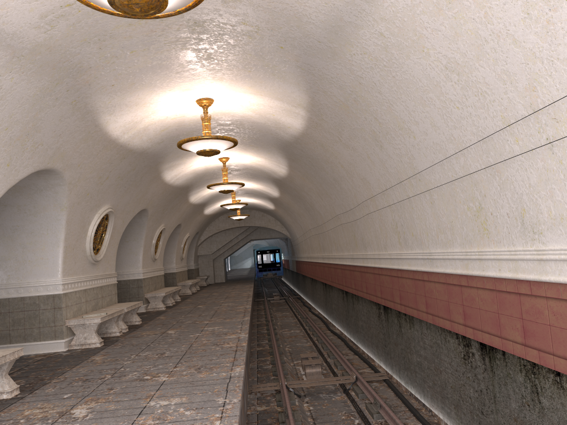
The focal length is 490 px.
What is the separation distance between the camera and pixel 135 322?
11.4 meters

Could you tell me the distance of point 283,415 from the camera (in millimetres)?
6979

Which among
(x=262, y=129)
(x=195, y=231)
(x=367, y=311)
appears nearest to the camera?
(x=262, y=129)

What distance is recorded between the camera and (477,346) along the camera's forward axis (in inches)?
209

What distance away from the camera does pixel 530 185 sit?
3.78m

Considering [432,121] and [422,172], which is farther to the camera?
[422,172]

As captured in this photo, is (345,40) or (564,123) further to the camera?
(345,40)

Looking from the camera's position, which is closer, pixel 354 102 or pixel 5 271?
pixel 354 102

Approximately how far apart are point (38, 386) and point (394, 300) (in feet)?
17.3

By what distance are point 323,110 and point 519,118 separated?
390 cm

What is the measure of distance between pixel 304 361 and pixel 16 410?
588 cm

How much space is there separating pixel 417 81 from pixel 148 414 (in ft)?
13.0

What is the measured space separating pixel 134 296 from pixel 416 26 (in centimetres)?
1234

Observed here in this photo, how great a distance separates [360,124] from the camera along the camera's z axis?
21.9 feet

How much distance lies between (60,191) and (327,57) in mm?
4970

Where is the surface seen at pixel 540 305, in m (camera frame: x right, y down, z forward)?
(2.03, 0.74, 3.88)

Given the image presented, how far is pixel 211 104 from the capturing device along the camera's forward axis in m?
8.50

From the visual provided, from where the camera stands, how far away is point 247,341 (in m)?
8.09

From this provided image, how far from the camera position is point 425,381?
711 cm

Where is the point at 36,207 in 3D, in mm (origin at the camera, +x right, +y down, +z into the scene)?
(-4125, -79, 8192)

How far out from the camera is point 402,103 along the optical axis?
17.2ft

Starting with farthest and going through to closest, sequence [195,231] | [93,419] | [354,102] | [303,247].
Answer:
1. [195,231]
2. [303,247]
3. [354,102]
4. [93,419]

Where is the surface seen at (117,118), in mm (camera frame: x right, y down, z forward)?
(-2573, -1456, 7618)
